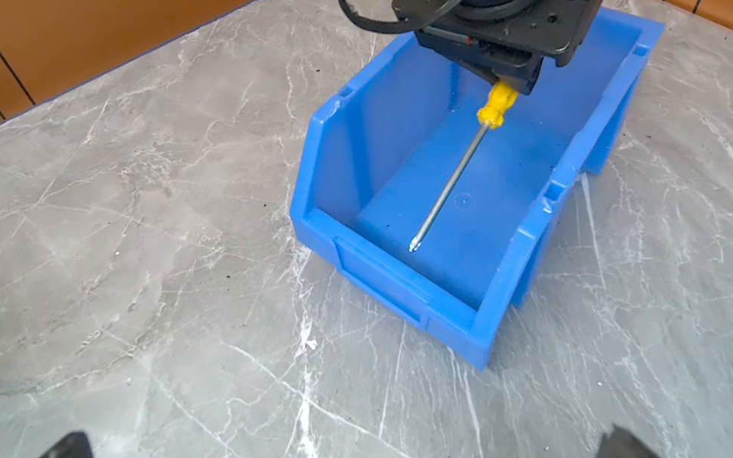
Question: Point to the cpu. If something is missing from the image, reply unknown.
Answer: unknown

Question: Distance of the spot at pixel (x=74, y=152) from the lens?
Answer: 19.1 in

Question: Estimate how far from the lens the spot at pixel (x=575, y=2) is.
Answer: 9.7 in

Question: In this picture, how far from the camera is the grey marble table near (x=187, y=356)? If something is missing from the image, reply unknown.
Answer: 14.2 in

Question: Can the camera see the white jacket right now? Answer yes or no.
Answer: no

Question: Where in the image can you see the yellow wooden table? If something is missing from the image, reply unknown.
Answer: unknown

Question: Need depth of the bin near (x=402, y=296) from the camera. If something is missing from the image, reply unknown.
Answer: 13.0 in

